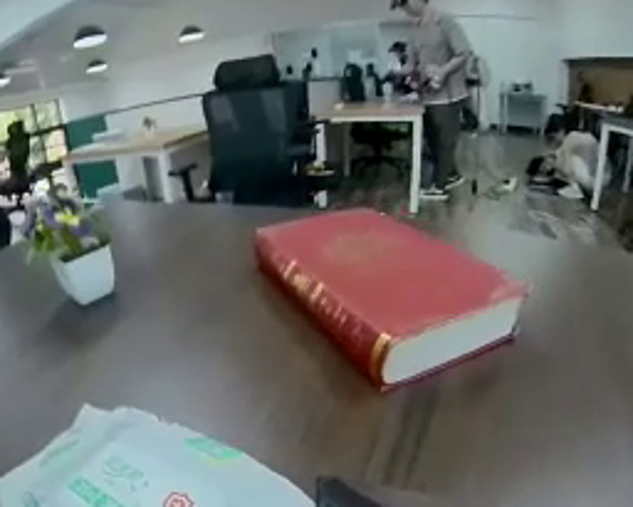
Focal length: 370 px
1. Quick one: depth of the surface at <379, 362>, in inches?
approx. 12.2 in
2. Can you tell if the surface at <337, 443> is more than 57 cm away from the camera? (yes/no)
no
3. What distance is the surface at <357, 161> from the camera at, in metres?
approx. 4.575 m
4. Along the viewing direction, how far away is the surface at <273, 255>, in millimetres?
approx. 478 mm
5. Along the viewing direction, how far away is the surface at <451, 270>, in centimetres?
approx. 41.3 cm
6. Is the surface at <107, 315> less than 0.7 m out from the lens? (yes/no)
yes
